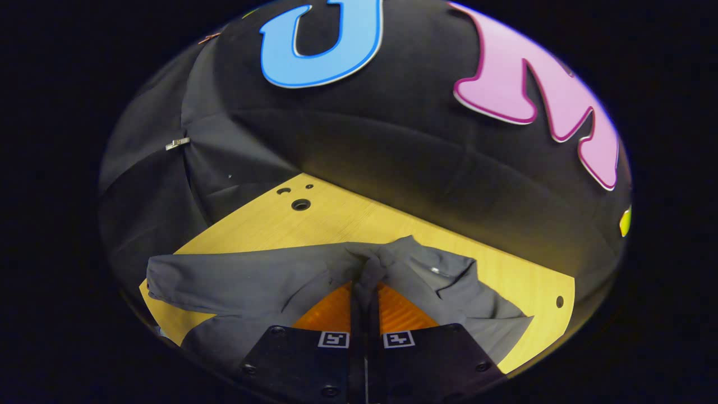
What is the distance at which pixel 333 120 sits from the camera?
0.311 metres

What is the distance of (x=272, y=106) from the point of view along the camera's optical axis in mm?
338

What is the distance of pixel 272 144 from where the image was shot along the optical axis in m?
0.506

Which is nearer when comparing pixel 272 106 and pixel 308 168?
pixel 272 106

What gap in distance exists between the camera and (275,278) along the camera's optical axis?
274mm

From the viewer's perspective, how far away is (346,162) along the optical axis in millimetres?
413

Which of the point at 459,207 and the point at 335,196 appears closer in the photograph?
the point at 459,207

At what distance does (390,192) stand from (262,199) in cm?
36.5

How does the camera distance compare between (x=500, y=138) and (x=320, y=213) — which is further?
(x=320, y=213)

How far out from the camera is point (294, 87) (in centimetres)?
25.2

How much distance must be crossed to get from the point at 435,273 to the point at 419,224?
0.157 m

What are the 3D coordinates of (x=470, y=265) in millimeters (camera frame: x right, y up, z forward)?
(227, -136, 302)

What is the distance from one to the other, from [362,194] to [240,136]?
48.9 centimetres

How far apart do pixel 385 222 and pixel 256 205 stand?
1.182 ft

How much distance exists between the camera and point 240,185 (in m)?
0.648

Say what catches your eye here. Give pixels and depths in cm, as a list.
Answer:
- yellow wooden table (359,219): 43.5 cm
- black cloth wall (392,151): 31.1 cm
- crumpled dark grey garment (252,275): 27.0 cm

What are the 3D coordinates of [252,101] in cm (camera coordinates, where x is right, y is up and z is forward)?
(-29.7, 32.7, 34.3)

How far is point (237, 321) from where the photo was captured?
0.183 m
